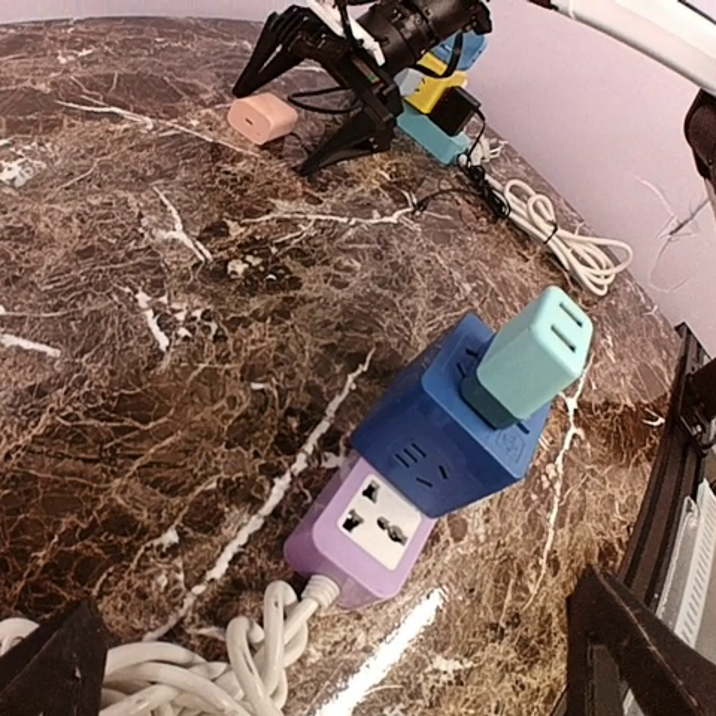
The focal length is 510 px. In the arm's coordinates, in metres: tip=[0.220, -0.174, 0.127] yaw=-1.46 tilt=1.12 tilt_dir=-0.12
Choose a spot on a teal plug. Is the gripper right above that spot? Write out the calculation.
Teal plug: pixel (539, 354)
Going straight down, the gripper lands at: (196, 656)
Gap right in the picture ≈ 0.080 m
Gap up in the picture ≈ 0.086 m
Picture right, in the arm's axes = (cos(yaw), sin(yaw)) = (cos(-1.46), sin(-1.46)) = (0.111, -0.994)
Picture up, in the arm's axes = (-sin(yaw), cos(yaw)) = (0.994, 0.111)
Move = gap right × picture right + gap up × picture up = 0.080 × (0.111, -0.994) + 0.086 × (0.994, 0.111) = (0.094, -0.070) m
Goal = tip + move = (0.220, -0.174) + (0.094, -0.070) = (0.314, -0.244) m
Length of the move = √(0.094² + (-0.070)²) = 0.117 m
Lined up (within 0.02 m)? 0.117 ≥ 0.02, so no
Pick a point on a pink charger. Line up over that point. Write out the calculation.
Pink charger: pixel (260, 118)
Going straight down, the gripper lands at: (196, 656)
Gap right in the picture ≈ 0.002 m
Gap up in the picture ≈ 0.374 m
Picture right, in the arm's axes = (cos(yaw), sin(yaw)) = (cos(-1.46), sin(-1.46)) = (0.111, -0.994)
Picture up, in the arm's axes = (-sin(yaw), cos(yaw)) = (0.994, 0.111)
Move = gap right × picture right + gap up × picture up = 0.002 × (0.111, -0.994) + 0.374 × (0.994, 0.111) = (0.372, 0.040) m
Goal = tip + move = (0.220, -0.174) + (0.372, 0.040) = (0.592, -0.134) m
Length of the move = √(0.372² + 0.040²) = 0.374 m
Lined up to begin with (within 0.02 m)? 0.374 ≥ 0.02, so no
